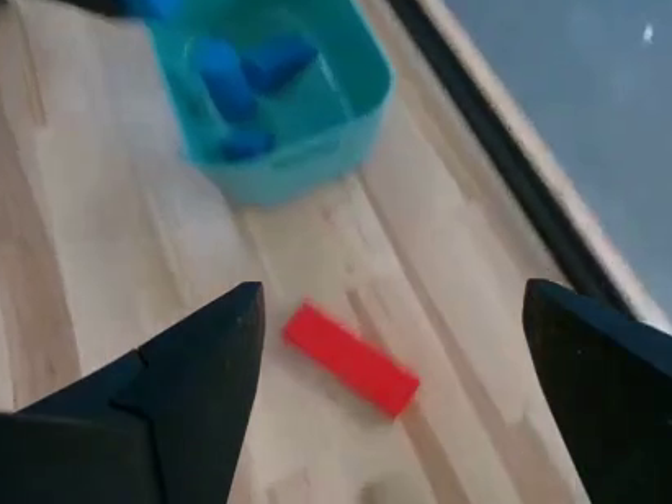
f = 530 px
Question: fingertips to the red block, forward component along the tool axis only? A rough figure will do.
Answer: about 182 mm

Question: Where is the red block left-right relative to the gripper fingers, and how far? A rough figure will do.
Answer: 10 mm to the left

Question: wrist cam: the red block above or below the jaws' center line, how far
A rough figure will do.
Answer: 147 mm down

